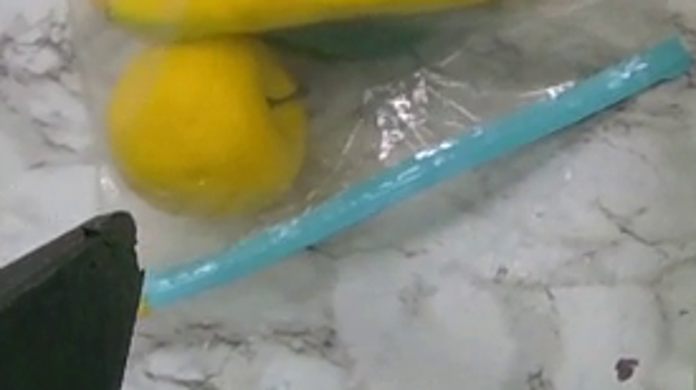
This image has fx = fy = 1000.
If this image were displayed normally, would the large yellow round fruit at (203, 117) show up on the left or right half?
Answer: left
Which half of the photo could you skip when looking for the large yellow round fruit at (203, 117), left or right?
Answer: right
